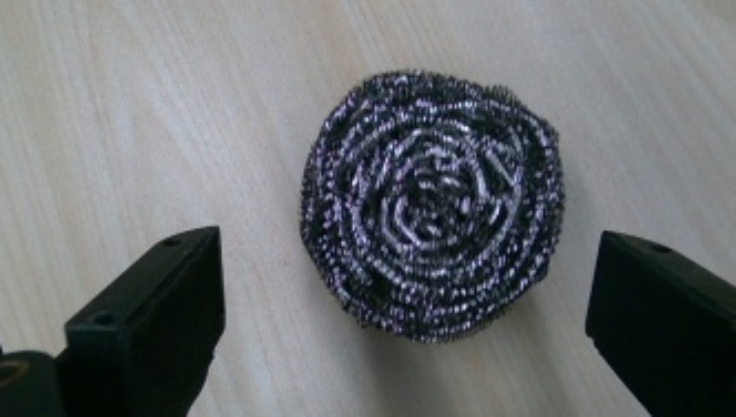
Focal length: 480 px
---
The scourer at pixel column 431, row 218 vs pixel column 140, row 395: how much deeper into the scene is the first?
About 3.3 cm.
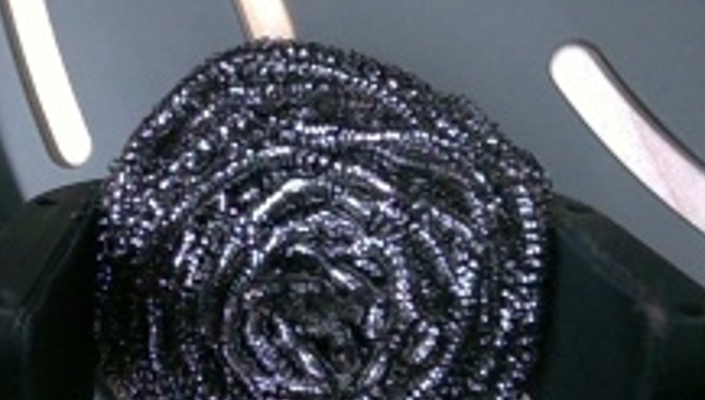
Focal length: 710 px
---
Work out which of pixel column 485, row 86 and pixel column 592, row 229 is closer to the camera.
The closer one is pixel column 592, row 229.
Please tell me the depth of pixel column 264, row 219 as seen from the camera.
Depth: 6.7 cm.
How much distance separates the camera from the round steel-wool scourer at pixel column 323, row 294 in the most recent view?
Close to 6.7 cm.
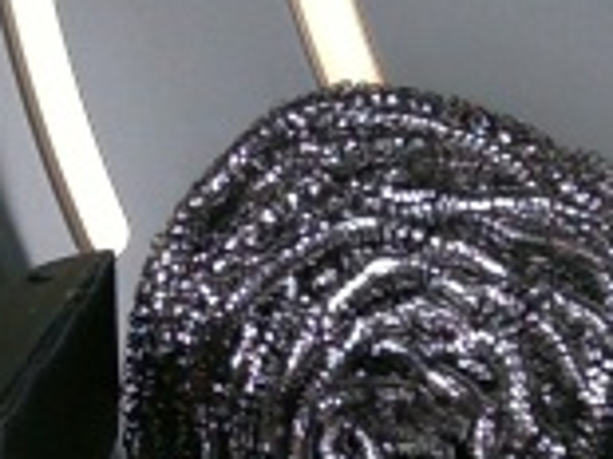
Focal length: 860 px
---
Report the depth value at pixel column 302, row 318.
Pixel column 302, row 318 sits about 6.9 cm away.
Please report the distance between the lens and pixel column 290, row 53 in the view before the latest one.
Maybe 7.2 cm.
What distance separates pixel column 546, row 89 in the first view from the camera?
About 13.4 cm.
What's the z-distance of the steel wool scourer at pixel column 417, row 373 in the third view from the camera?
6.7 cm or so.
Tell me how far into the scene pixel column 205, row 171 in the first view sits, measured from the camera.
It's roughly 14.3 cm from the lens.
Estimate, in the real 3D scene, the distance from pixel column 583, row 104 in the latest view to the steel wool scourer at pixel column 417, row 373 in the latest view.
About 5.8 cm, straight-line.
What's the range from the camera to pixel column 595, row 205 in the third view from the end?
Looks like 13.0 cm.
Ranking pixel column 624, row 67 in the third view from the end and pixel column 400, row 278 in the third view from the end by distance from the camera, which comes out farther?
I think pixel column 624, row 67 in the third view from the end.
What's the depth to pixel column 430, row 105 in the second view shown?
The camera is 7.1 cm from pixel column 430, row 105 in the second view shown.
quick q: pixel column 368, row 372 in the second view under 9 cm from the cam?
yes
